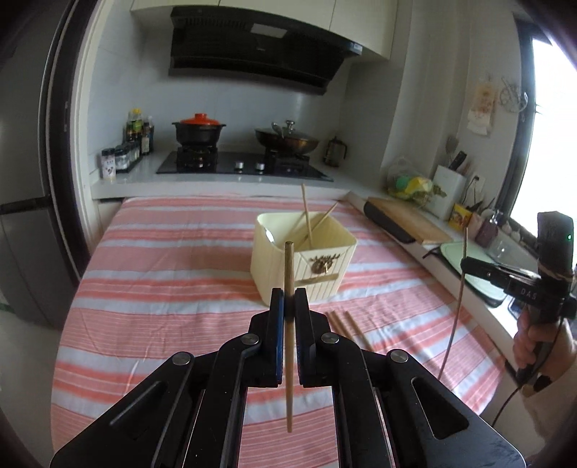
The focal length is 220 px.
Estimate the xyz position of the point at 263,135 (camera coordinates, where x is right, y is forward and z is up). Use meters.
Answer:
(-0.104, 0.919, 0.461)

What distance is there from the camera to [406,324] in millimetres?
380

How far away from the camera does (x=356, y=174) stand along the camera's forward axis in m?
1.179

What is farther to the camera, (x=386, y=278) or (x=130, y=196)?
(x=130, y=196)

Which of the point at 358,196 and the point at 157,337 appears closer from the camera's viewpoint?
the point at 157,337

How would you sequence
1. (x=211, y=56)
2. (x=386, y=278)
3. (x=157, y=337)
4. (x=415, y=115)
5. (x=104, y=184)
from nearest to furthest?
1. (x=157, y=337)
2. (x=386, y=278)
3. (x=104, y=184)
4. (x=211, y=56)
5. (x=415, y=115)

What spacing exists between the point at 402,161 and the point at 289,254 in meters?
1.098

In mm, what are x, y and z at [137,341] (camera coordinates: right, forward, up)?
(-220, 250, -153)

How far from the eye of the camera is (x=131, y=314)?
0.934 feet

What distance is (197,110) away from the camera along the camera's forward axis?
3.274 feet

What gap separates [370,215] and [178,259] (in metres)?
0.659

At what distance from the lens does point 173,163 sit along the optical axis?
0.815 meters

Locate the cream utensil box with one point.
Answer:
(307,266)

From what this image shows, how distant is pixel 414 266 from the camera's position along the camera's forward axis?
580mm

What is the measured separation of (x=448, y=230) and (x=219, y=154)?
1.149 m

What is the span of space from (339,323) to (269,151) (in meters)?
0.908

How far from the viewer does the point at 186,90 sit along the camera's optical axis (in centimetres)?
91.1

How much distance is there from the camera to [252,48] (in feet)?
2.524
